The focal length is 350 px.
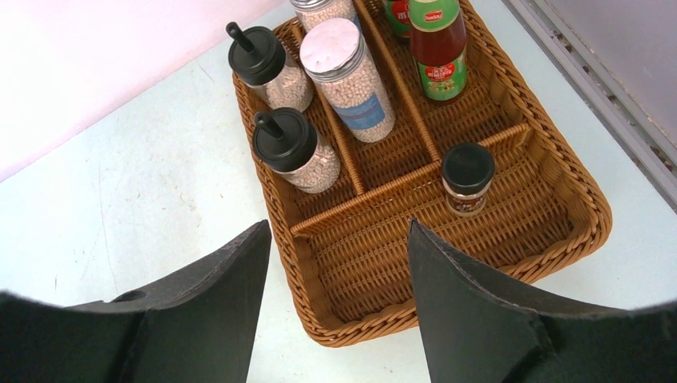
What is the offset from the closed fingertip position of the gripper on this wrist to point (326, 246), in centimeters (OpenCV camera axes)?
(-1.6, 4.8, 25.8)

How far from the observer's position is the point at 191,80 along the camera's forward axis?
58.1 centimetres

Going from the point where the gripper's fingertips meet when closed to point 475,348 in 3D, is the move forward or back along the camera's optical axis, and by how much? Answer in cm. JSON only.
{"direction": "back", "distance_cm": 7.2}

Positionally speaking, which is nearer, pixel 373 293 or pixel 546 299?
pixel 546 299

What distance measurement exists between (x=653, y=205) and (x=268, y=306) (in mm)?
416

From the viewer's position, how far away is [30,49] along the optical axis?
495mm

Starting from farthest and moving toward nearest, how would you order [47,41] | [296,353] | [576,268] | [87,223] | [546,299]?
[87,223] > [47,41] > [296,353] > [576,268] > [546,299]

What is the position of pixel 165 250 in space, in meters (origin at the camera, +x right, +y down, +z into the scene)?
(-0.255, 0.086, 0.497)

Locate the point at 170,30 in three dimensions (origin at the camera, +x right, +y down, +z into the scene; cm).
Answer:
(-27.0, -25.4, 53.9)

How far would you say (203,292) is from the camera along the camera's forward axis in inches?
3.05

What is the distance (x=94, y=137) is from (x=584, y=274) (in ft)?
2.516

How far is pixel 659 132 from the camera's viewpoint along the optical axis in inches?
14.87

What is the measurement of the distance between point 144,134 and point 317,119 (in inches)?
12.81

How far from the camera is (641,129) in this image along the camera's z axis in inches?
15.26

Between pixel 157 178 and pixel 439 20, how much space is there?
0.469 m

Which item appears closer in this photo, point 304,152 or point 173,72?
point 304,152

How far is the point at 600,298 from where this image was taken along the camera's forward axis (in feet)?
1.030

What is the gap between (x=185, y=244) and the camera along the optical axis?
488 mm

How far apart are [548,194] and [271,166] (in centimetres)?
27.9

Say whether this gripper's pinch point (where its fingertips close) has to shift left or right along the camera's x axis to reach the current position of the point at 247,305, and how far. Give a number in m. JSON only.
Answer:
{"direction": "left", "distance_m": 0.029}

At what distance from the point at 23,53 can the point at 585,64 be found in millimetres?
774

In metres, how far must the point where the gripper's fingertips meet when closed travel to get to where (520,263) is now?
0.225

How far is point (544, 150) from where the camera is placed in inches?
12.70

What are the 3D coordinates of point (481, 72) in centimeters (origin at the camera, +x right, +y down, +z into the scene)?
(15.8, -13.5, 38.8)

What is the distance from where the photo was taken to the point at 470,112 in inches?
15.60

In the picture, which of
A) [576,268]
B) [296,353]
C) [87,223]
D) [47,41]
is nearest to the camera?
[576,268]

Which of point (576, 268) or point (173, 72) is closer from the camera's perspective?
point (576, 268)
